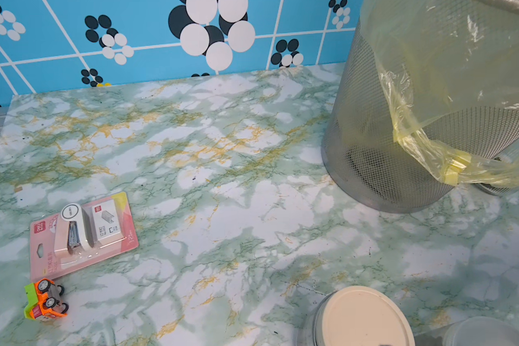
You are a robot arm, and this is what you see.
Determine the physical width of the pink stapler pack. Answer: approx. 86 millimeters
